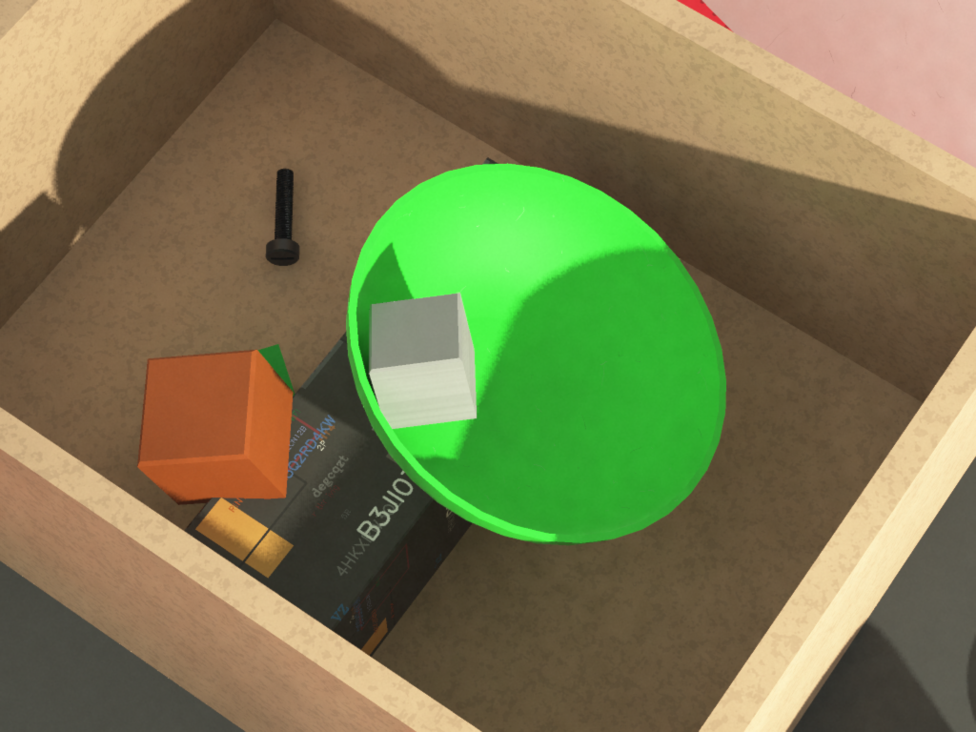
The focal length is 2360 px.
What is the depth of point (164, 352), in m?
1.046
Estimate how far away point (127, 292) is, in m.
1.059
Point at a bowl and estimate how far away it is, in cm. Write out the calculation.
Position in the image: (549, 355)
Endpoints: (378, 220), (690, 493)
Size in pixels = sqrt((690 - 378)^2 + (493 - 220)^2) = 415 px
Real size ≈ 15.9 cm
Depth = focal length * real size / size in pixels = 2360 * 15.9 / 415 = 90.4 cm
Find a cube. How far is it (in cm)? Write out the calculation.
Position in the image: (422, 360)
Endpoints: (413, 298), (429, 423)
Size in pixels = sqrt((429 - 413)^2 + (423 - 298)^2) = 126 px
Real size ≈ 4.7 cm
Depth = focal length * real size / size in pixels = 2360 * 4.7 / 126 = 88.0 cm
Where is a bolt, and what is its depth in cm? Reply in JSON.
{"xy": [282, 240], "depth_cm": 105.3}
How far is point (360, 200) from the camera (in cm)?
108.0
